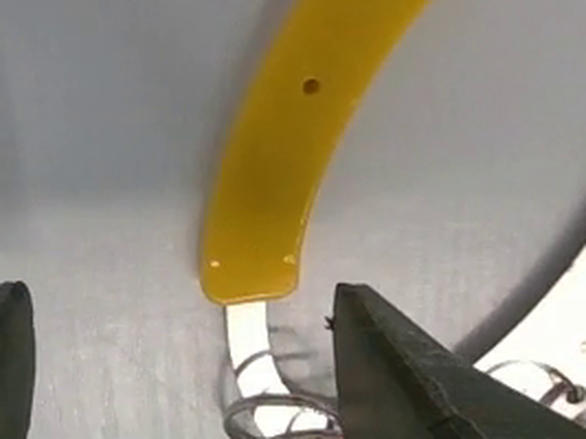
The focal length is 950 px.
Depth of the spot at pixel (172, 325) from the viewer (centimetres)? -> 17.1
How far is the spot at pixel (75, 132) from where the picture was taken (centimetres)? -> 15.4
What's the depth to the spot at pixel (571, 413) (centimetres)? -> 19.5
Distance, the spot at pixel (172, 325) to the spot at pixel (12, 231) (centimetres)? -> 3.4
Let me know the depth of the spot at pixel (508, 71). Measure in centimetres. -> 16.5
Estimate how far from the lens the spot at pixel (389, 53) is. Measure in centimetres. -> 15.9
